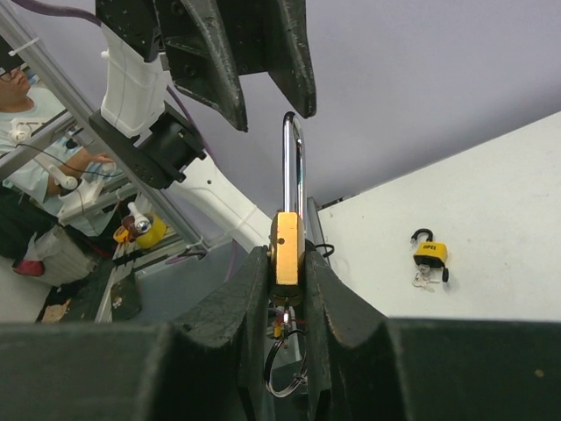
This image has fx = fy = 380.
From the camera's viewpoint, the closer of pixel <206, 234> and pixel <137, 128> is pixel <137, 128>.
Seen from the camera, pixel <219, 87> lies at a depth of 167 mm.
The image puts pixel <140, 154> at a depth of 498 mm.
Of the two, pixel <54, 256> and pixel <482, 388>, the farther is pixel <54, 256>.
Pixel <464, 243> lies at roughly 633 mm from the camera.
The actual distance between pixel <54, 256> and pixel <482, 388> is close to 2677 mm.
